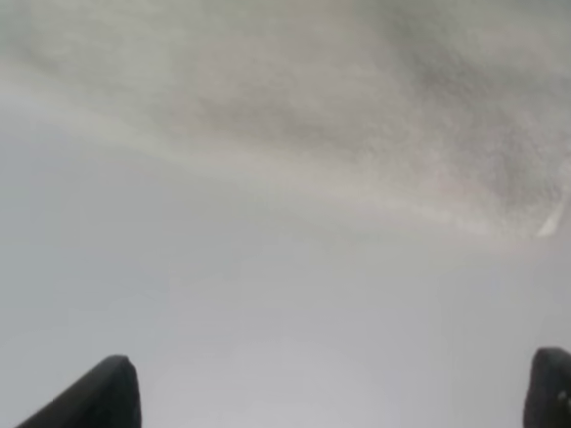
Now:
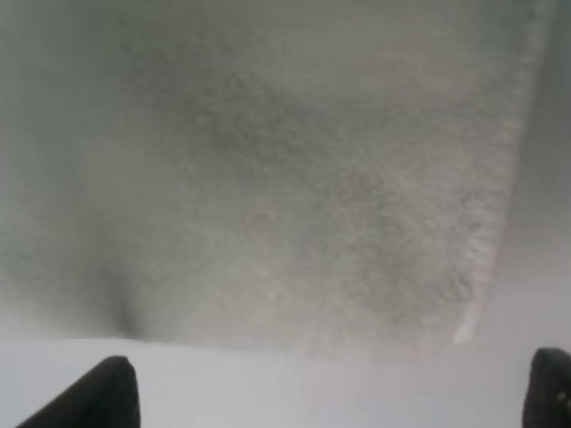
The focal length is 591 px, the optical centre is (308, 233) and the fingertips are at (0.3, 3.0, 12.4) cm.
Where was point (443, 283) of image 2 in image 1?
[542, 187]
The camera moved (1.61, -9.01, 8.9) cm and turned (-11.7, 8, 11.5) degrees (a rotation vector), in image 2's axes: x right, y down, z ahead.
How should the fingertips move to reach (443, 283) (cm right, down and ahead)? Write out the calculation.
Match in image 1: (542, 187)
Lens distortion: small
With the camera's turn undone = (542, 187) rotated by (11.7, -8, -11.5) degrees = (434, 29)
Disparity in y = 29 − 283 = -254 px
Pixels from centre = 29 − 233 = -204 px
Depth = (focal length × move down − pixels from centre × move ahead) / disparity = (591 × (-9.01) − (-204) × 8.9) / (-254) = (-5324.91 − (-1815.6)) / (-254) = -3509.31 / (-254) = 13.8 cm
Right of the camera = (x − centre x) × depth / focal length = (443 − 308) × 13.8 / 591 = 3.2 cm
Down from the camera = (y − centre y) × depth / focal length = (283 − 233) × 13.8 / 591 = 1.2 cm
From the fingertips = (right, down, depth) − fingertips = (3.2, 1.2, 13.8) − (0.3, 3.0, 12.4) = (2.9, -1.8, 1.4) cm
If I closed now, would that point be between the fingertips? no
